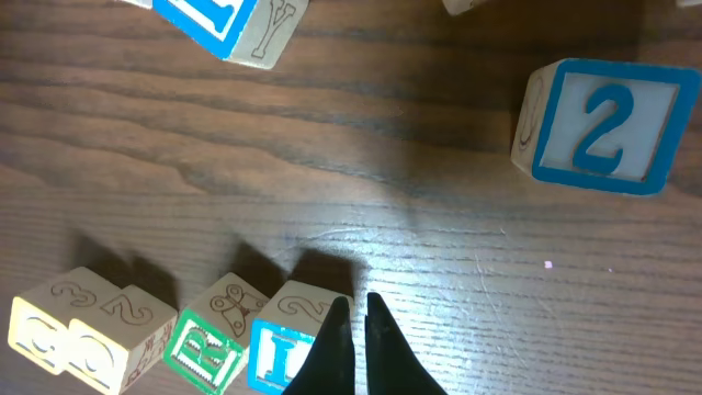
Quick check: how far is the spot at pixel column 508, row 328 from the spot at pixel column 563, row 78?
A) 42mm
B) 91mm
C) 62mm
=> B) 91mm
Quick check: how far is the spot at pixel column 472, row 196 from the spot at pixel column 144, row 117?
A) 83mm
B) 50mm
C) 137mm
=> C) 137mm
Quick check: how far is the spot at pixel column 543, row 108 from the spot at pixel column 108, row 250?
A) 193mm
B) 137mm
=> A) 193mm
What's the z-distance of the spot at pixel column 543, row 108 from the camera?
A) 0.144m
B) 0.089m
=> B) 0.089m
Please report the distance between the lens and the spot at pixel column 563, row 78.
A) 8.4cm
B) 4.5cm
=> A) 8.4cm
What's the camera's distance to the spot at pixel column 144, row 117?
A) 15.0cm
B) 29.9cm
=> A) 15.0cm
